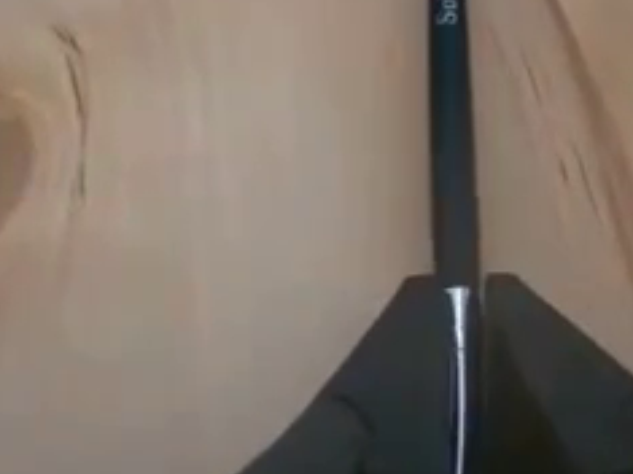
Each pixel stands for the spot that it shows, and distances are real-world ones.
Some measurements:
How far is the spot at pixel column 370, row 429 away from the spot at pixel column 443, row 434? around 6 millimetres
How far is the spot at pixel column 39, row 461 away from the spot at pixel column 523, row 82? around 78 millimetres
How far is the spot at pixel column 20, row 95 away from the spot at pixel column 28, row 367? around 40 millimetres
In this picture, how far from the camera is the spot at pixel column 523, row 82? around 120 millimetres
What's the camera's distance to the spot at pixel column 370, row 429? around 68 millimetres
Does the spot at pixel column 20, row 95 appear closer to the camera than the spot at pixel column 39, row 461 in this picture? no
